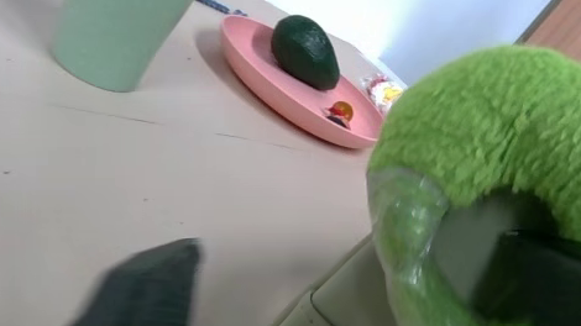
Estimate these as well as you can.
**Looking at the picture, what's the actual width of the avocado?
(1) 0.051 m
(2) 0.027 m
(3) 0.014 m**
(1) 0.051 m

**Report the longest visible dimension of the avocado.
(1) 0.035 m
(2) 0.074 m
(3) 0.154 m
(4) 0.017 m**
(2) 0.074 m

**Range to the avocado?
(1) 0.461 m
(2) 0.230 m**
(1) 0.461 m

